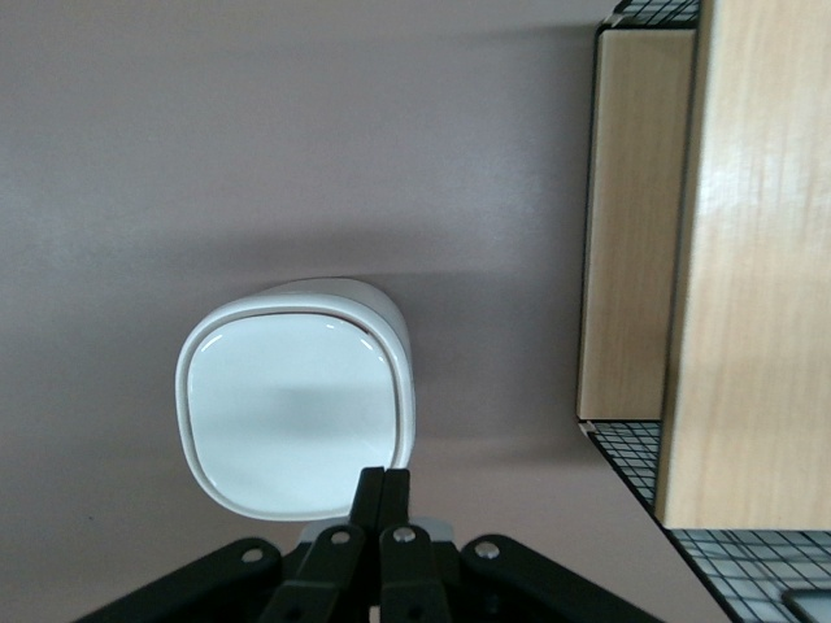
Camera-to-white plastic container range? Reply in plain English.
About 269 mm.
